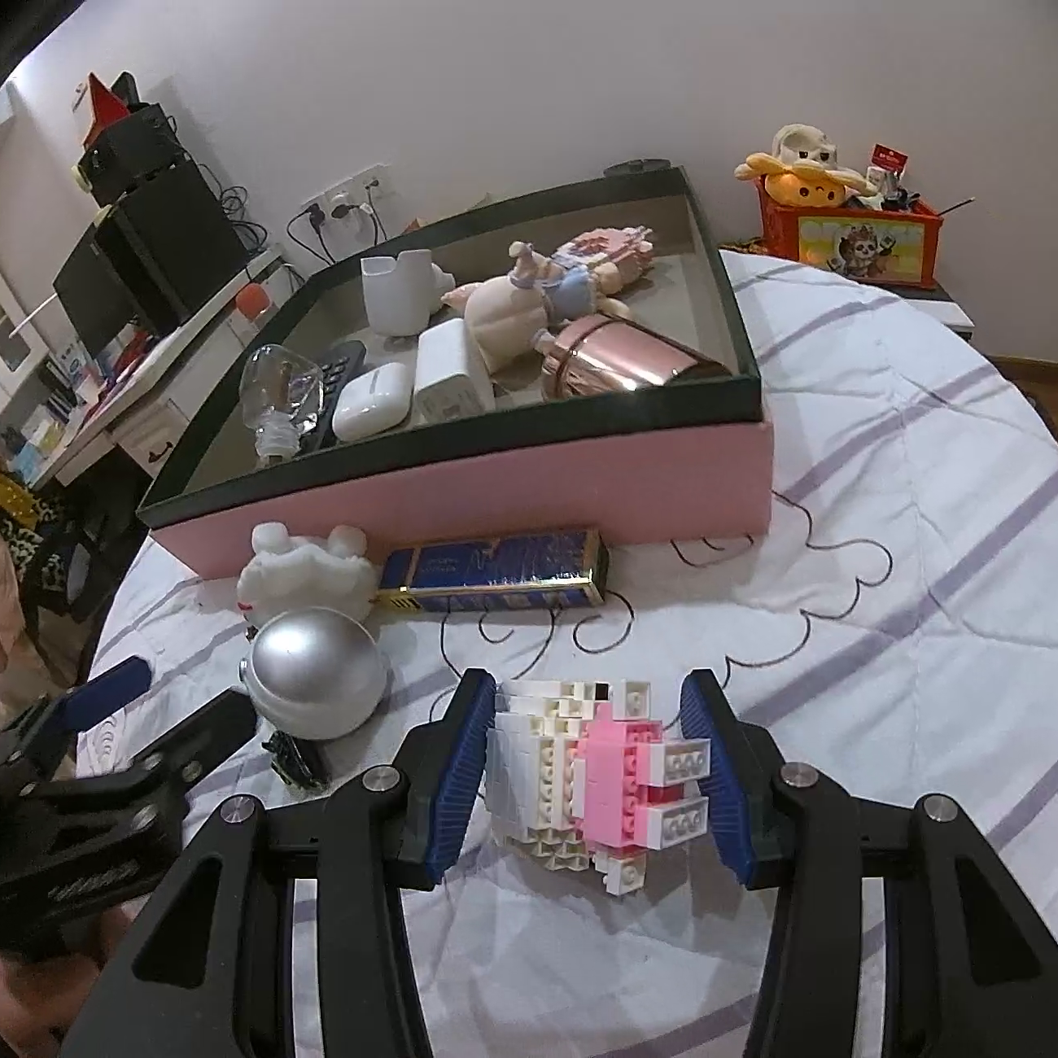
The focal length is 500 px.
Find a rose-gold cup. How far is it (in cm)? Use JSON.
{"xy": [627, 366], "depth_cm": 14.0}
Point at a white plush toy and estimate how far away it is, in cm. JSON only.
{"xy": [301, 564], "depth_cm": 14.1}
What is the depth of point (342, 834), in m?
0.061
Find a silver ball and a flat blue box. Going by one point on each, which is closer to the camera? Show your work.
Silver ball: pixel (314, 670), depth: about 12.7 cm
Flat blue box: pixel (496, 564), depth: about 15.6 cm
Depths: 12.7 < 15.6
Closer to the camera: silver ball
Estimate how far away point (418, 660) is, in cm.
15.8
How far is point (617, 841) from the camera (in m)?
0.084
